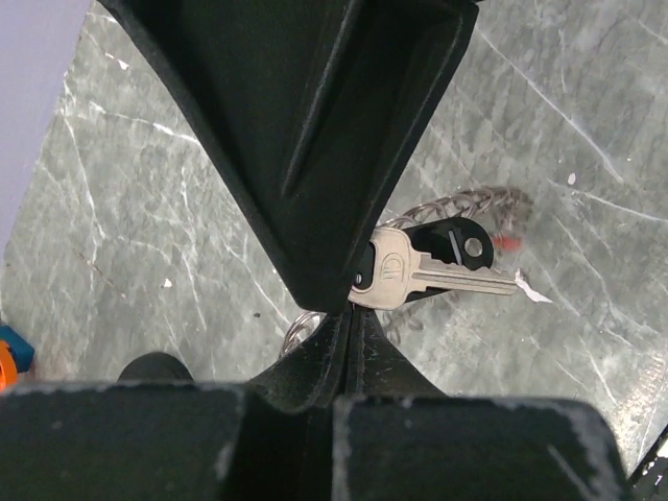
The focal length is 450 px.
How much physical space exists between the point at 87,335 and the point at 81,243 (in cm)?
10.8

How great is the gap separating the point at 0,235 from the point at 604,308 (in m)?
0.703

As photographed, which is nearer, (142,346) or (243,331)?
(243,331)

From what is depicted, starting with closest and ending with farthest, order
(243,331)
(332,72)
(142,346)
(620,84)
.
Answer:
(332,72) → (620,84) → (243,331) → (142,346)

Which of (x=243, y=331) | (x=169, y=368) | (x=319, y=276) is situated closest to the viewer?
(x=319, y=276)

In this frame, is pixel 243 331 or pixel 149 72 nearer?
pixel 243 331

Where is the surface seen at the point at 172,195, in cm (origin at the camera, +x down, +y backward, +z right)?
(-5.8, -49.0, -16.8)

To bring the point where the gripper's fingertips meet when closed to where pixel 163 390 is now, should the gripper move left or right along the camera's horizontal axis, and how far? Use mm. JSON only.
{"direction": "left", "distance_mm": 21}

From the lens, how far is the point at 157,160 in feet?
1.645

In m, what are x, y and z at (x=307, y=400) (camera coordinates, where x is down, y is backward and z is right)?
(0.023, -0.071, -0.004)

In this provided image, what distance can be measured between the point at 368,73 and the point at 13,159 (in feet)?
2.079

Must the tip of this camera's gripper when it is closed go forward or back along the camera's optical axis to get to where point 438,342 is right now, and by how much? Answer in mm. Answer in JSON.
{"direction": "forward", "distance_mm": 204}

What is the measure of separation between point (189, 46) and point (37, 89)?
0.594 metres

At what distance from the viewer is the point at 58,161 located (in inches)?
22.83

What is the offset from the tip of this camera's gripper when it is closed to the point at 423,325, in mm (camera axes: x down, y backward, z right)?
(42, -210, 65)

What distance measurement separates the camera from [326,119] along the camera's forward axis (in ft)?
0.331

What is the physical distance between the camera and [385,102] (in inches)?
4.02

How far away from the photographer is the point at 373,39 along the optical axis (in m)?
0.096

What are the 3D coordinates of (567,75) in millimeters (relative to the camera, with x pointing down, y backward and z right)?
(-127, -311, 169)

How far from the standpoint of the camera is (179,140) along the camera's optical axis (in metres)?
0.487

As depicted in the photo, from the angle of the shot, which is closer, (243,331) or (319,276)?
(319,276)

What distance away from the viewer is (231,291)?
452 millimetres

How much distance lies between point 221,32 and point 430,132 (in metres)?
0.292

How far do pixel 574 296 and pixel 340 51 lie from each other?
11.25 inches

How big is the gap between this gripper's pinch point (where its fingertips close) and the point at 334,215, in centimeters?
4.7

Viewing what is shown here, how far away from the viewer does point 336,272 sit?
11.9cm

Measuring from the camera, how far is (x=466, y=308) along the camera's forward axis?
1.127 feet
